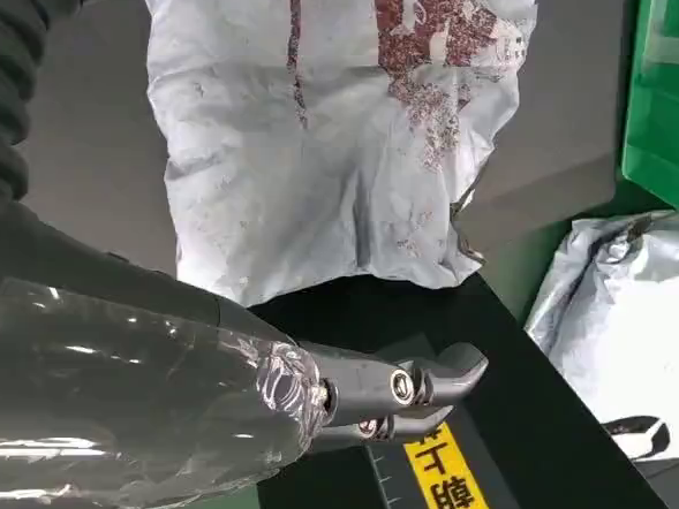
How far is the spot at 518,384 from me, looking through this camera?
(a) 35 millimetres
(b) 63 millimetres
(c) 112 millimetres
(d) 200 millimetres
d
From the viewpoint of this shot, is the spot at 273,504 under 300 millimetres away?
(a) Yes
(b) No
a
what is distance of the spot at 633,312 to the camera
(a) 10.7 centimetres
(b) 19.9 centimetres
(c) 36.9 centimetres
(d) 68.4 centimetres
c
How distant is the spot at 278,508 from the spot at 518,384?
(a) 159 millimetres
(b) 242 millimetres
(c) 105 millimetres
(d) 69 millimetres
c
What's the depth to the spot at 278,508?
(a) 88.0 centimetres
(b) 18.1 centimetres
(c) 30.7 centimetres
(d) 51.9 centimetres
b
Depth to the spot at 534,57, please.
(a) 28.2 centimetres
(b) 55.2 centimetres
a
